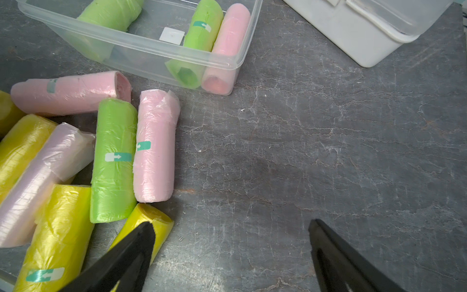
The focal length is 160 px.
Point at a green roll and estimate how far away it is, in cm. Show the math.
Position in the image: (112, 195)
Edge pixels: (112, 220), (117, 99)
Span in pixels = √((117 − 112)² + (220 − 99)²) = 121 px
Physical span ≈ 14.3 cm
Distance from the camera = focal length × physical span ÷ span in pixels = 160 × 14.3 ÷ 121 = 18.9 cm
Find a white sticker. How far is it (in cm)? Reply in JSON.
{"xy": [172, 35], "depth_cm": 31.0}
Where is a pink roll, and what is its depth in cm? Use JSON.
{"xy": [65, 95], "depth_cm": 22.5}
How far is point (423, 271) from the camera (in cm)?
22.3
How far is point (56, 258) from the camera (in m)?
0.175
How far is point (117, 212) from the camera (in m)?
0.189
